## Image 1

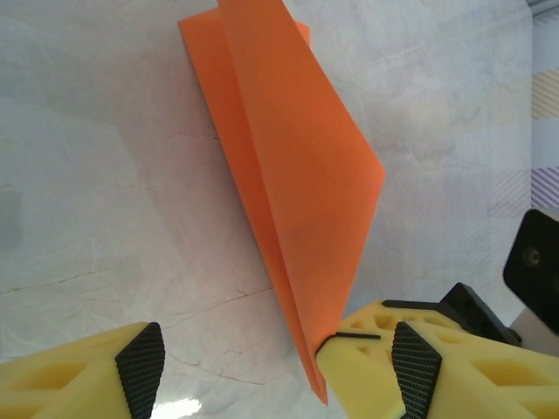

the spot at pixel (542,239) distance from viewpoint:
137 mm
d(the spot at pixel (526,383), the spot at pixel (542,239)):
96 mm
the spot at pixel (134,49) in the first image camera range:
141 mm
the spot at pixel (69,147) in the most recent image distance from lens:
125 mm
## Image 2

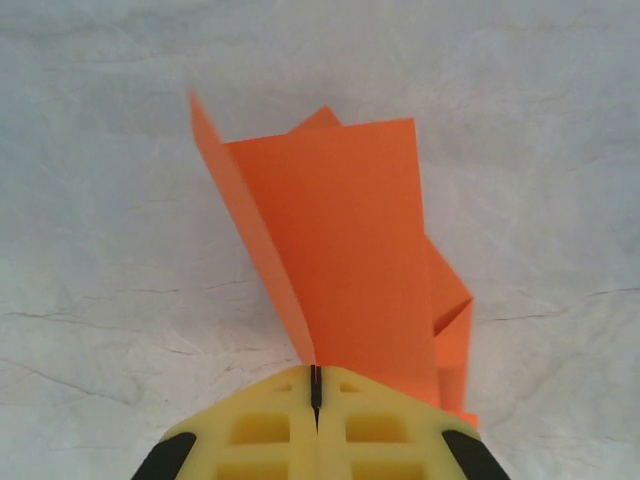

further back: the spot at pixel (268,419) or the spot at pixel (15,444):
the spot at pixel (15,444)
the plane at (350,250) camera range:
138 mm
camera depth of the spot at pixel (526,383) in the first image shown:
65 mm
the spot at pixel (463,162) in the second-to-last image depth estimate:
374 mm
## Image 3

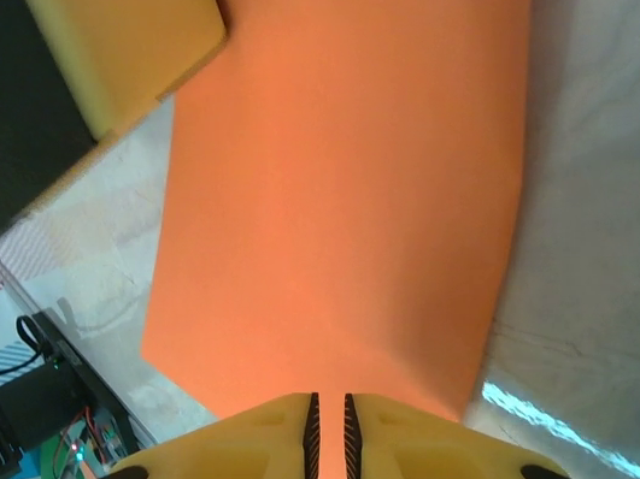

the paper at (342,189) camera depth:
98 mm
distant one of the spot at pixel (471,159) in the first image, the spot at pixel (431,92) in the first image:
the spot at pixel (471,159) in the first image
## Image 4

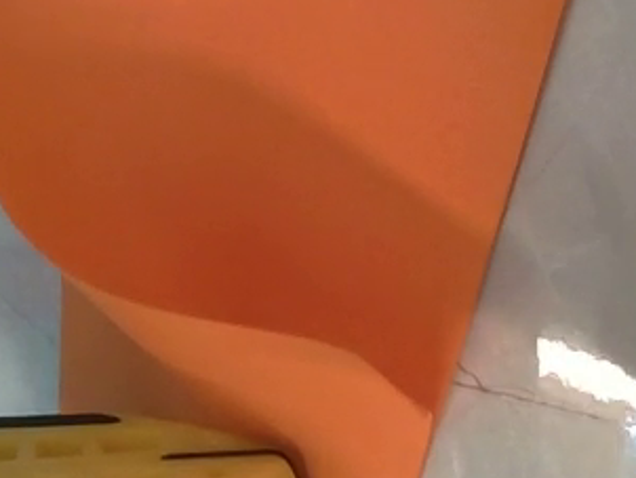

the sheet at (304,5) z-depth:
117 mm
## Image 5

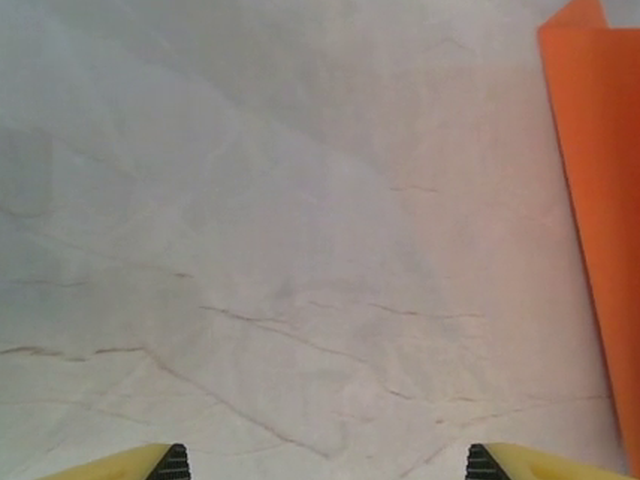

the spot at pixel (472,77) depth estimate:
167 mm
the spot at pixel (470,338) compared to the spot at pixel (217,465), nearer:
the spot at pixel (217,465)
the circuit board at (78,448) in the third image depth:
449 mm
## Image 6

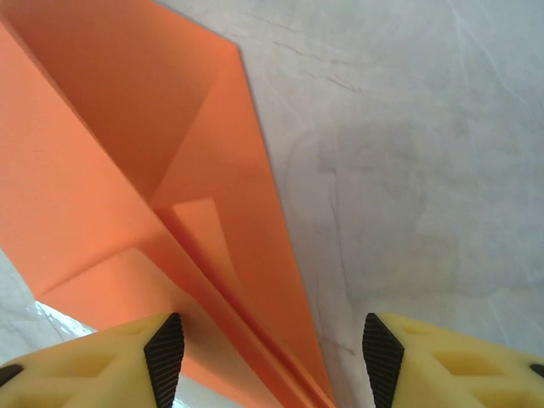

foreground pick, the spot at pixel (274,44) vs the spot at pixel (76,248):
the spot at pixel (274,44)
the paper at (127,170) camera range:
116 mm
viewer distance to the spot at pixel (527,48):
84 mm
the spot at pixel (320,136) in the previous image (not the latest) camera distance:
144 mm
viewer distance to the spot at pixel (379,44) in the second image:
157 mm
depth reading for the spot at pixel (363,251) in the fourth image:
123 mm
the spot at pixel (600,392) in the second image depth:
158 mm
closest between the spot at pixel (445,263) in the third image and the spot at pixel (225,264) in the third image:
the spot at pixel (445,263) in the third image
